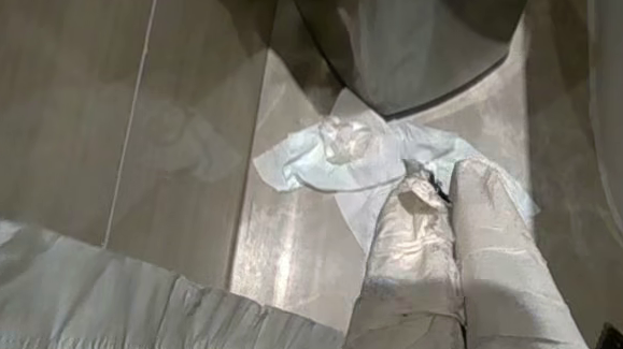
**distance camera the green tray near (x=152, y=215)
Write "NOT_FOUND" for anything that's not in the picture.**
NOT_FOUND

**crumpled tissue visible? Reply YES or NO.**
YES

